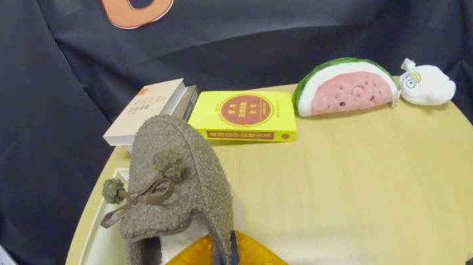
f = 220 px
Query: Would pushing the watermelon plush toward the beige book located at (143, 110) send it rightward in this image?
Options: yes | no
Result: no
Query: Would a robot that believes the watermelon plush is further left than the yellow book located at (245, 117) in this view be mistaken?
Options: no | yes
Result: yes
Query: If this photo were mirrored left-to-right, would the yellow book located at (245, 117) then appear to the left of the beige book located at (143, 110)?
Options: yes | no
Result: yes
